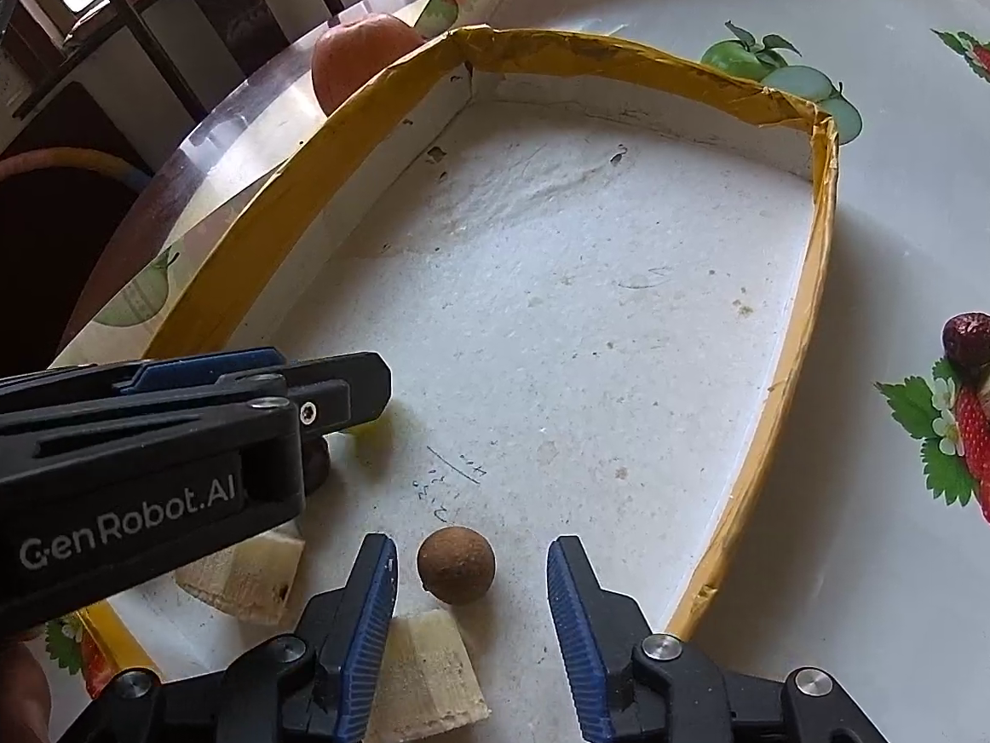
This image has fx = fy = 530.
<question>What width must the gripper clear to close on the small brown round fruit at <456, 564>? Measure in inches.</question>
<answer>Close to 0.8 inches.</answer>
<question>Tell me the distance from the camera to the small brown round fruit at <456, 564>. Measure in inches.</question>
<answer>Maybe 5.2 inches.</answer>
